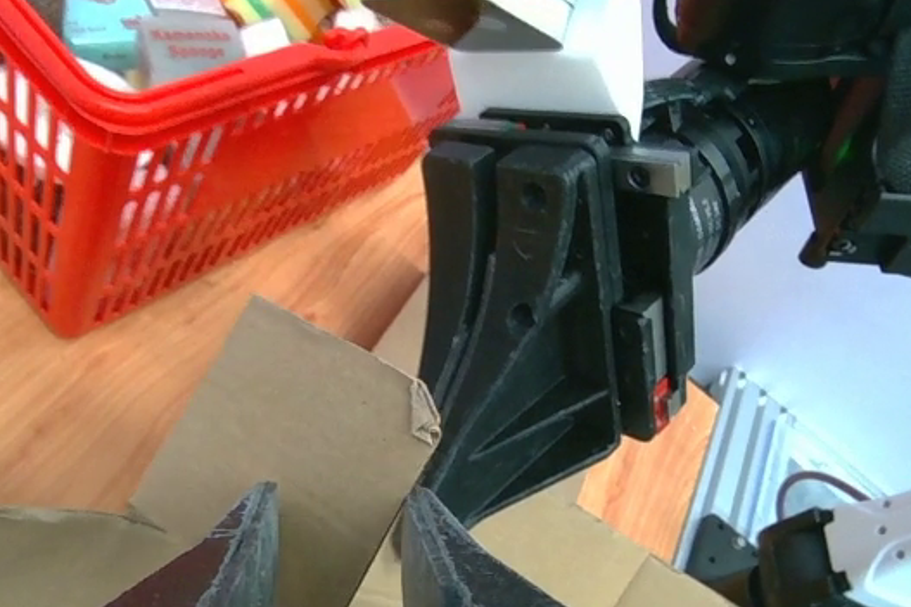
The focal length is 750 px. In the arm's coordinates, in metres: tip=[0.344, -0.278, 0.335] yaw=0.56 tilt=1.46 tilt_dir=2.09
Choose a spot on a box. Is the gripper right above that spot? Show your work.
Box: at (303, 414)
Going straight down, the gripper lands at: (319, 521)
Offset right in the image ≈ -0.006 m
Offset up in the image ≈ 0.022 m
Image right, in the arm's axes = (cos(yaw), sin(yaw)) = (cos(0.56), sin(0.56)) = (0.847, 0.531)
Image up, in the arm's axes = (-sin(yaw), cos(yaw)) = (-0.531, 0.847)
Move = offset right × image right + offset up × image up = -0.006 × (0.847, 0.531) + 0.022 × (-0.531, 0.847) = (-0.017, 0.015) m
Target = tip + move = (0.344, -0.278) + (-0.017, 0.015) = (0.327, -0.263) m
Distance to move = √((-0.017)² + 0.015²) = 0.023 m
Lined up (within 0.02 m)? 0.023 ≥ 0.02, so no
